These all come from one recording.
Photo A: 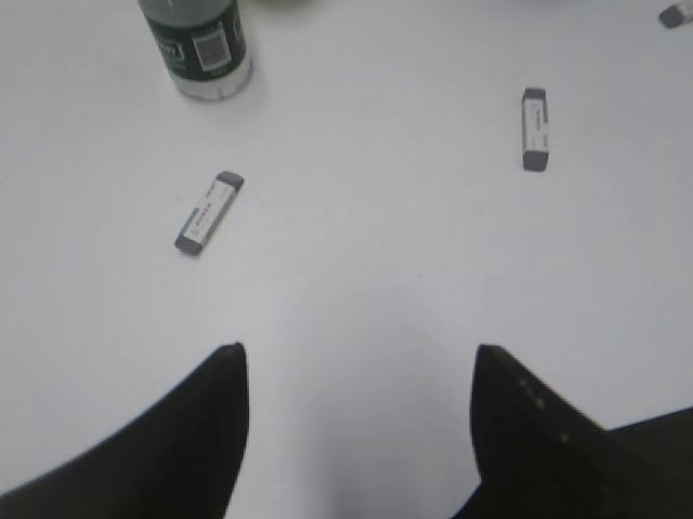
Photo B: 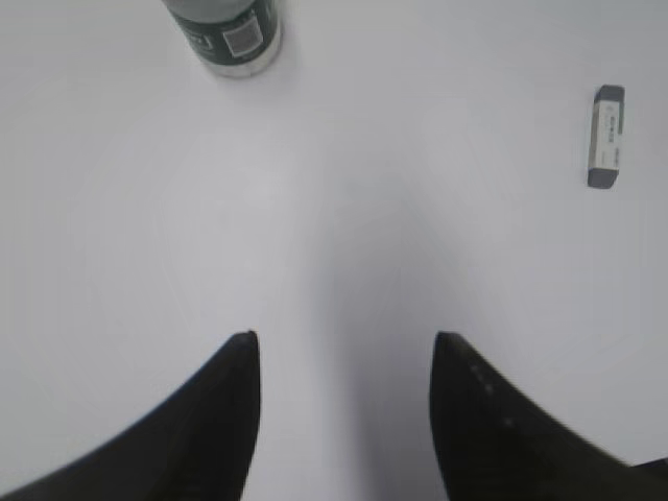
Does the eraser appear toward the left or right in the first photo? left
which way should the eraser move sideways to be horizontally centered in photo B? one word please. left
